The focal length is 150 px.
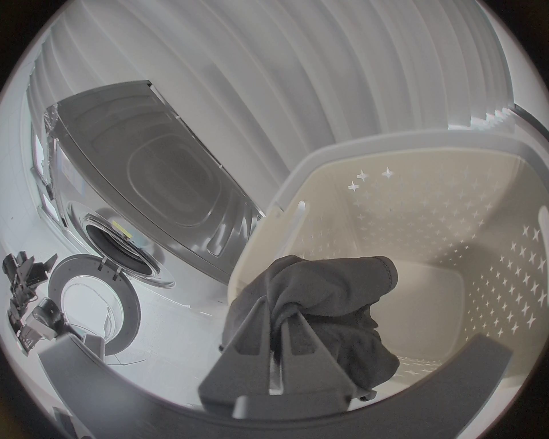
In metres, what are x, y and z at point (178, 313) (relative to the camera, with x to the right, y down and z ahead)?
(-0.576, 0.563, 0.696)

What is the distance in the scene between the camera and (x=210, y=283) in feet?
1.23

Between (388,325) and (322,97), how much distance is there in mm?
667

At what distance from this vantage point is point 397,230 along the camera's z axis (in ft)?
0.83

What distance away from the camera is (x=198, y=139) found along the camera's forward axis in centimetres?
47.2

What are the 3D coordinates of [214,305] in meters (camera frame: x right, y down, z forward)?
(-0.262, 0.368, 0.557)

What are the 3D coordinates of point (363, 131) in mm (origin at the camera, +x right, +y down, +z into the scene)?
(342, -338, 470)

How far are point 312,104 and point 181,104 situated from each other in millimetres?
460

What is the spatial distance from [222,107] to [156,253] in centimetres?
53.4

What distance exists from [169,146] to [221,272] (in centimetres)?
39.1

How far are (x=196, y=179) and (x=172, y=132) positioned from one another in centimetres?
18.2

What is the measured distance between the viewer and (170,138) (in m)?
0.36

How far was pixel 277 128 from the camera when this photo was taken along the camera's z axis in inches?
19.12

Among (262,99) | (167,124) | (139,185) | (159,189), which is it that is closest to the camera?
(139,185)

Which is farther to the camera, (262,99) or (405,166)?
(262,99)

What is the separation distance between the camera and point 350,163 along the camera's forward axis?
8.11 inches

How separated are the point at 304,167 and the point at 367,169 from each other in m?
0.10

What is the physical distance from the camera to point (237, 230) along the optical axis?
1.639 ft

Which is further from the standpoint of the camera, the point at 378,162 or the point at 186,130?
the point at 186,130

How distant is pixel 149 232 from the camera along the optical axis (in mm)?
242

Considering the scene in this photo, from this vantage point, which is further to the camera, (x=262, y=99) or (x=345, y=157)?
(x=262, y=99)

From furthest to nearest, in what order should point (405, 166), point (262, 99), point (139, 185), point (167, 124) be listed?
point (262, 99) > point (167, 124) > point (139, 185) > point (405, 166)

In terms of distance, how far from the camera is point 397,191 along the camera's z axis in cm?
19.5
